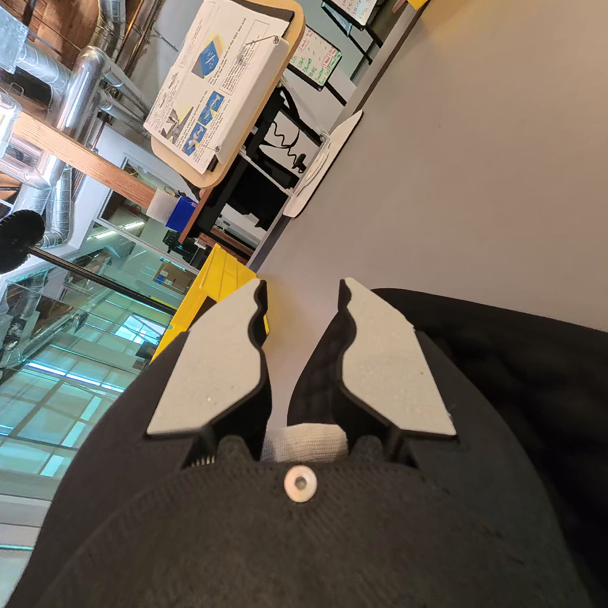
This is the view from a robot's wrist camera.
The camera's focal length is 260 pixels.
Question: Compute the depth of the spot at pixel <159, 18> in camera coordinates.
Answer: 133.2 in.

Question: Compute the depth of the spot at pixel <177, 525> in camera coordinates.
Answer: 1.7 in.

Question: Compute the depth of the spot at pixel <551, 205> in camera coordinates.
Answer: 5.0 in.

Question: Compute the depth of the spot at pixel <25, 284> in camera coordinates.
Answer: 126.3 in.

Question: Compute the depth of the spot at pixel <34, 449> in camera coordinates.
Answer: 162.9 in.

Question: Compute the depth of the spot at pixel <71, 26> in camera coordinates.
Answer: 108.3 in.

